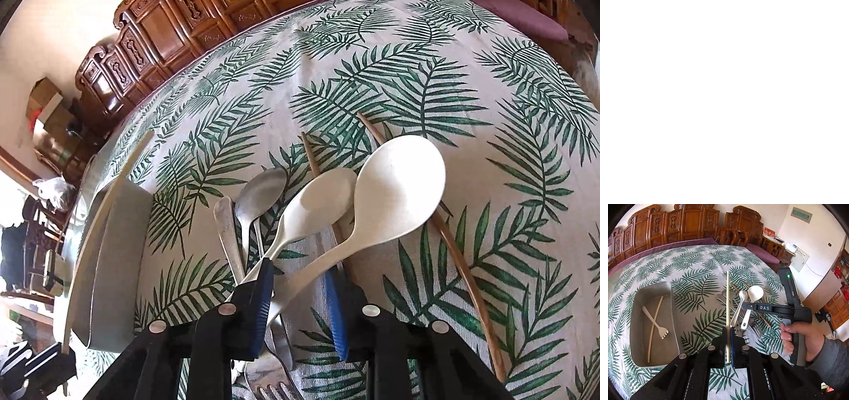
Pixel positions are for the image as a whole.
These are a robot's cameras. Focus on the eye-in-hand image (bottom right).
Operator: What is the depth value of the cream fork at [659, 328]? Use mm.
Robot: 177 mm
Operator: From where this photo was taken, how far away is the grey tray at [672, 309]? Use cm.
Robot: 17.6 cm
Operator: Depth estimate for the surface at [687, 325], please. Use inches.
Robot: 8.3 in
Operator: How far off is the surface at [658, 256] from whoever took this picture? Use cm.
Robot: 36.8 cm
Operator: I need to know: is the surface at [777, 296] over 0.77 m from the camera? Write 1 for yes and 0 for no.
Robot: 0
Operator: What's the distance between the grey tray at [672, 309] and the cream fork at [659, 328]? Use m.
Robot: 0.065 m
